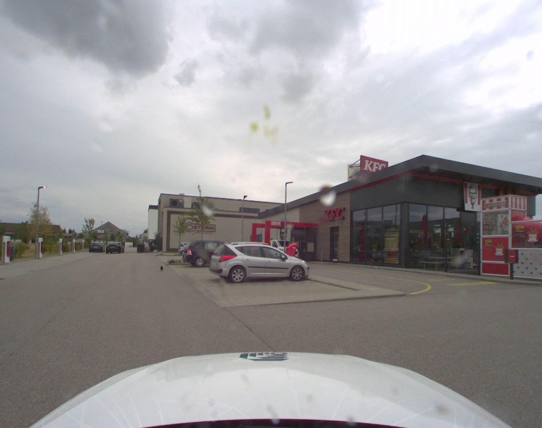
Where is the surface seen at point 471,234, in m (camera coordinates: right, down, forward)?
(13.78, 1.50, 20.75)

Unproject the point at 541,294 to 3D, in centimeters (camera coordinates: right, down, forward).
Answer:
(872, 259, 965)

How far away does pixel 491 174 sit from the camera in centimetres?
1983

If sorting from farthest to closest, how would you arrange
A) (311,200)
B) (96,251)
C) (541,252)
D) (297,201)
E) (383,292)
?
(96,251), (297,201), (311,200), (541,252), (383,292)

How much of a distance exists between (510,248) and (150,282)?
50.7ft

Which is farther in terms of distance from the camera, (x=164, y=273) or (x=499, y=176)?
(x=499, y=176)

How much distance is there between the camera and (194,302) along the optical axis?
6746 mm

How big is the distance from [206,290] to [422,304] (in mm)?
5877

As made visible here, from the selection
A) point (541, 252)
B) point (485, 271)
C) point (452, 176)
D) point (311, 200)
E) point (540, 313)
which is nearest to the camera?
point (540, 313)

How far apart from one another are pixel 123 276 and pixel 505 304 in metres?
13.5

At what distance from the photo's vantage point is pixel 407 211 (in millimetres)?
18654

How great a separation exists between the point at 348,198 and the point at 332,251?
476 cm

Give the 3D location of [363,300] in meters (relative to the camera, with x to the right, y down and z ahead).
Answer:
(2.43, 2.29, 7.73)

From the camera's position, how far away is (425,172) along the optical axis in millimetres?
18981

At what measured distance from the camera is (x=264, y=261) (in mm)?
11142

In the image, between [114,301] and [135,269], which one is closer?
[114,301]

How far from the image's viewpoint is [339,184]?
79.0 feet

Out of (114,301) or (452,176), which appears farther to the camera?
(452,176)

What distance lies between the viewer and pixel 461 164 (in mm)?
18587

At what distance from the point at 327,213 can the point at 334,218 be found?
3.46 feet

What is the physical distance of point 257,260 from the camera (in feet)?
36.2

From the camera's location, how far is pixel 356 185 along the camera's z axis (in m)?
22.3

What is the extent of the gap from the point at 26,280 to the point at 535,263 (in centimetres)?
2111
